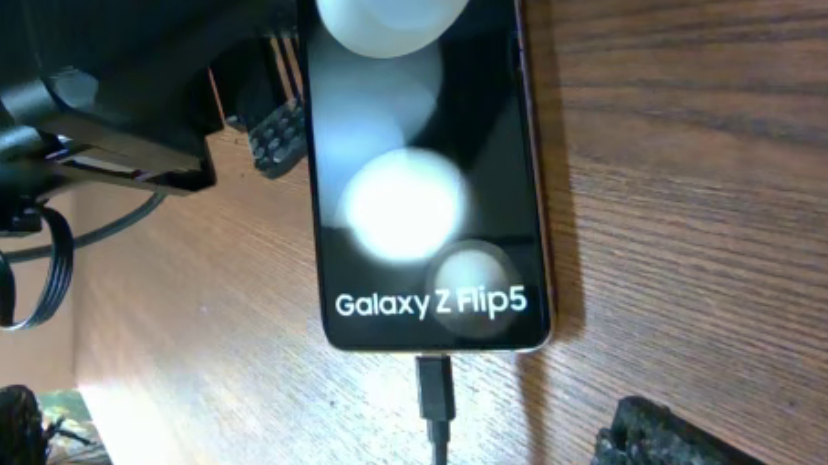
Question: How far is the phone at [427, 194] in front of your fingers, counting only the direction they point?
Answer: 8.6 centimeters

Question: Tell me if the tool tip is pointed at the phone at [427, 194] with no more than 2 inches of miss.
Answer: yes

